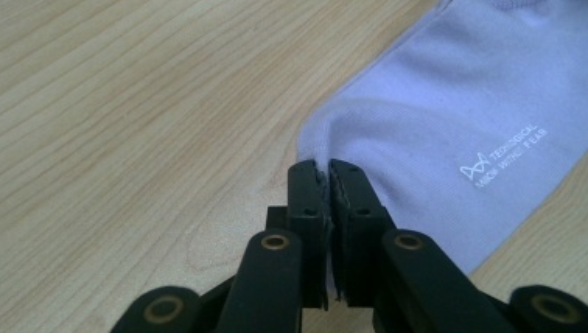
- Estimate the extra distance from the camera to pixel x=582, y=59 compared with pixel x=352, y=178.
- 5 cm
- What depth does the camera see pixel x=568, y=92 at?
- 14 cm
- Need depth of pixel x=69, y=111 from the camera.
- 14 cm
- Pixel x=330, y=22 closer than 8.1 cm to the lens?
- no
- How far from the camera would you say pixel x=302, y=98 is?
- 15 cm
